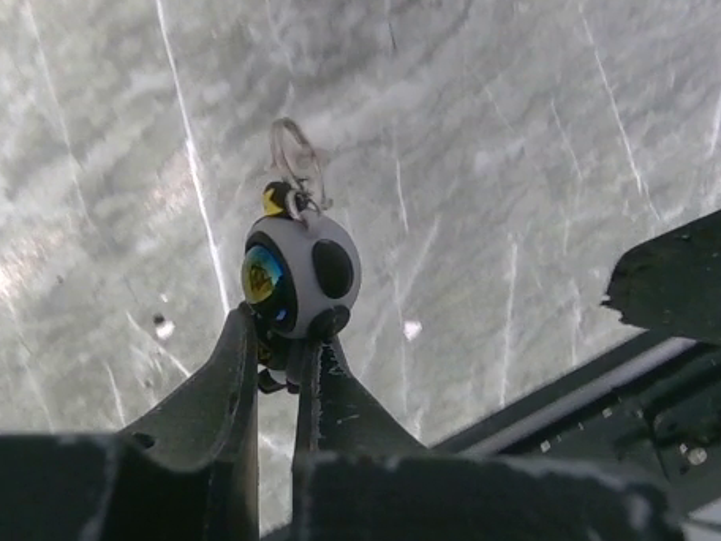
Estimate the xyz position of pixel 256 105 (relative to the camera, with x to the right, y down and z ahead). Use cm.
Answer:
(-3.6, -5.8, 21.4)

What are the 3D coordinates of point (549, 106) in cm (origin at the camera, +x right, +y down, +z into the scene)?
(7.3, -6.4, 24.4)

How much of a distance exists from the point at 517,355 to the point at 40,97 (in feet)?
0.763

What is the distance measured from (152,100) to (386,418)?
0.158 metres

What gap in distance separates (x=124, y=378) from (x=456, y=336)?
0.483ft

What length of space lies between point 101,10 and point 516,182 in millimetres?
167

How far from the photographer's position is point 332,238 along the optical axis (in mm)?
122

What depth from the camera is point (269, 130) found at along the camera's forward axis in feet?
0.720

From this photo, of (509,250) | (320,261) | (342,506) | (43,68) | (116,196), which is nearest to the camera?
(342,506)

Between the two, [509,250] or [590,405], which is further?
[590,405]

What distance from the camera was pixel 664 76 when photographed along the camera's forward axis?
0.825 ft

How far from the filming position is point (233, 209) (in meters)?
0.230

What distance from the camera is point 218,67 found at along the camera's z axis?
0.670ft

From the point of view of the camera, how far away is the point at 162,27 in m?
0.193

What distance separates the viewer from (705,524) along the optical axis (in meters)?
0.417

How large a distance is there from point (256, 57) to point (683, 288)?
0.152 meters

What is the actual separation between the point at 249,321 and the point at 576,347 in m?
0.225

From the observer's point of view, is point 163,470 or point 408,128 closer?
point 163,470

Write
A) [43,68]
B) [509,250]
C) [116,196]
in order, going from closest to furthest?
1. [43,68]
2. [116,196]
3. [509,250]

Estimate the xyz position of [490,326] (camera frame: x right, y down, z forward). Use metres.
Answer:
(0.060, 0.026, 0.291)

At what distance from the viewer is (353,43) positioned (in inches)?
8.36

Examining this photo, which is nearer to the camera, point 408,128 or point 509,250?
point 408,128

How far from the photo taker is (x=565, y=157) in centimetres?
25.7
